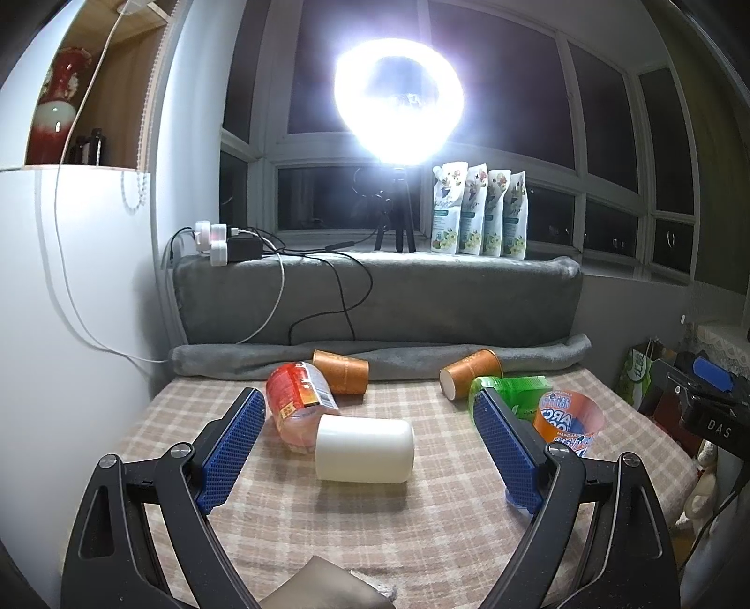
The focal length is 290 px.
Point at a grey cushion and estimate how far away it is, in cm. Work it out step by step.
Position in the image: (375, 299)
Edges: (375, 251), (375, 380)
Span in pixels = 380 - 251 = 129 px
Real span ≈ 22.1 cm
Depth = focal length × real span / span in pixels = 290 × 22.1 / 129 = 49.7 cm
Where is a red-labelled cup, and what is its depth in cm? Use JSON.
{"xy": [300, 403], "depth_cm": 30.3}
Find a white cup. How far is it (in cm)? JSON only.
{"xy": [363, 450], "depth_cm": 25.8}
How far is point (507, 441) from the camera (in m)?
0.079
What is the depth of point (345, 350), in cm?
49.6
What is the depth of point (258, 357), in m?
0.472
